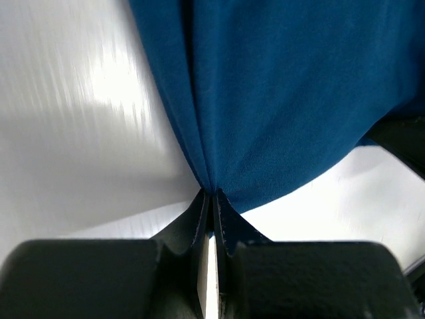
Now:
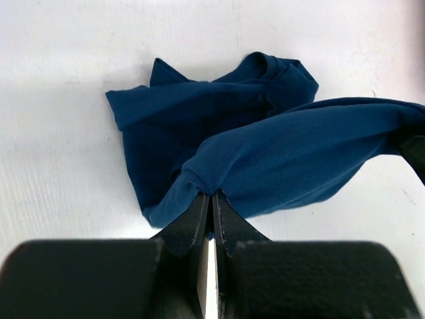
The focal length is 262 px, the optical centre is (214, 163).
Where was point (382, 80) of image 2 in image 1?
out of view
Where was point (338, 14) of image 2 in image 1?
out of view
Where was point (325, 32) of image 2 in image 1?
out of view
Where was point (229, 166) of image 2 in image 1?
moved
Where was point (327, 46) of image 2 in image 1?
out of view
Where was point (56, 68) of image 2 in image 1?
out of view
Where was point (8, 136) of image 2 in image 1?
out of view
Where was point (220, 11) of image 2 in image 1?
out of view
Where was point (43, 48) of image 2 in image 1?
out of view
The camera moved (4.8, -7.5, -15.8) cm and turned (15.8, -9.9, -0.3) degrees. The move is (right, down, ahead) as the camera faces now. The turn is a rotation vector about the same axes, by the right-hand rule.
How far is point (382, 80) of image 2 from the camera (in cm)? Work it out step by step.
Match in image 1: out of view, so can't triangulate
Depth by eye: about 37.9 cm
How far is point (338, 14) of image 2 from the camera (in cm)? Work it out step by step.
Match in image 1: out of view, so can't triangulate
Depth by eye: about 35.0 cm
